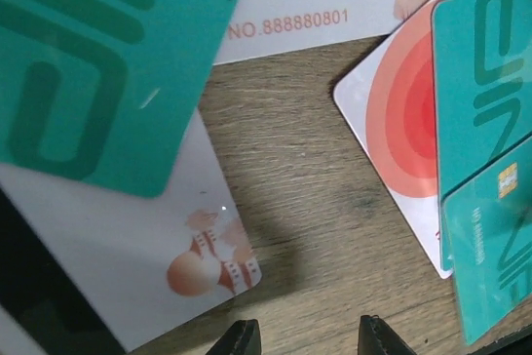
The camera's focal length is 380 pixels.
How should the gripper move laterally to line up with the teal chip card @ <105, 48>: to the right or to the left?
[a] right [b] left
[b]
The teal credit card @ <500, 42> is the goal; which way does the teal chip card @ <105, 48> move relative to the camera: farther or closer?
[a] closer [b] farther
[b]
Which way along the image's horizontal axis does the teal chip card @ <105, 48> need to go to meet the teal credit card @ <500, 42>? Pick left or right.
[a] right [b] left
[a]
